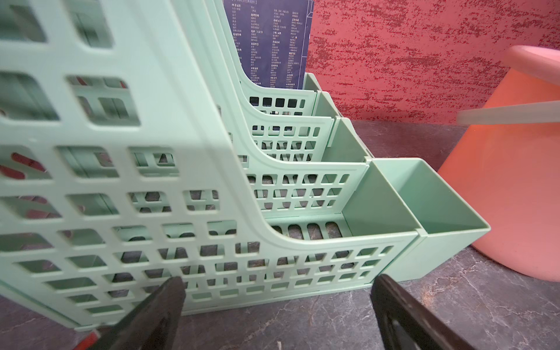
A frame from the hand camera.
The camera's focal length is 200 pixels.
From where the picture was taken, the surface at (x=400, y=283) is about 20.6 cm away.
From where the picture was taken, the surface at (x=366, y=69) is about 41.6 cm away.
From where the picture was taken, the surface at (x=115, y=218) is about 8.5 cm away.
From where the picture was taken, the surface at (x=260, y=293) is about 16.8 cm away.
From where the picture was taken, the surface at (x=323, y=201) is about 24.3 cm away.
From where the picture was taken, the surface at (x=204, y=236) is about 10.4 cm away.
